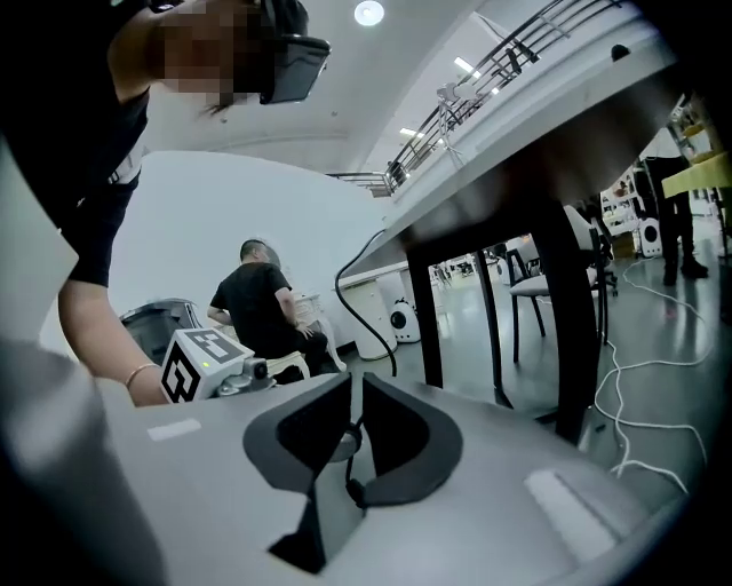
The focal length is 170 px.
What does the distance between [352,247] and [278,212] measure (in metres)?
1.014

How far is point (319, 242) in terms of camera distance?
202.3cm

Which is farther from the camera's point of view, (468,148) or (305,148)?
(305,148)

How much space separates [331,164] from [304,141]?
5.255 ft

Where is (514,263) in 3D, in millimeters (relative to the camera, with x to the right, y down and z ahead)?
(2276, -375, 2098)

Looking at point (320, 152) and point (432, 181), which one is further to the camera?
point (320, 152)

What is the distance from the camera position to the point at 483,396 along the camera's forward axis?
2.159 feet

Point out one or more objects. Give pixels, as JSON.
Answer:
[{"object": "small grey round switch", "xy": [344, 443]}]

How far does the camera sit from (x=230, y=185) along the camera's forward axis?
1.633m

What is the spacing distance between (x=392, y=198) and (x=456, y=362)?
4.362 metres

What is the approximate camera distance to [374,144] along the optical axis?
4444mm

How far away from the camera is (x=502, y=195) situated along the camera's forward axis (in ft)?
0.459

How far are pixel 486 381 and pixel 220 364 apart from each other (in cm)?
109.7

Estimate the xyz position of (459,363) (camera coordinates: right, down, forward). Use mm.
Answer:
(654, 504, 1028)

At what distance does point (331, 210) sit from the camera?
2132 millimetres

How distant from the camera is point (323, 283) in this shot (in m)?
1.983

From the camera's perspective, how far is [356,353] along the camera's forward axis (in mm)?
1890

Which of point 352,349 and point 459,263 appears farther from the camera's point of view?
point 459,263
